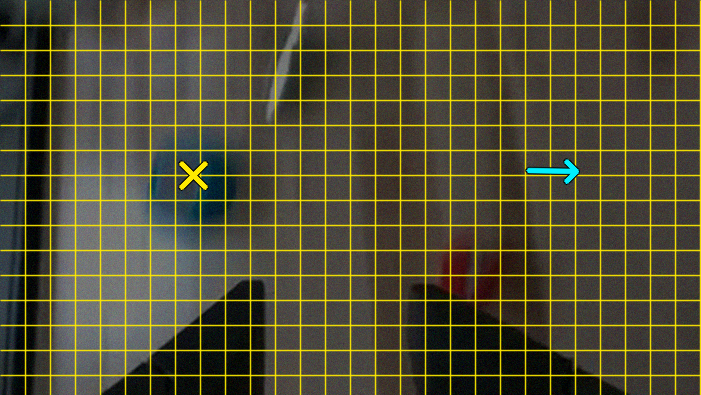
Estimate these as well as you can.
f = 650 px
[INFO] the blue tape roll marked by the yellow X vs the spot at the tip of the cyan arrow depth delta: 10.3 centimeters
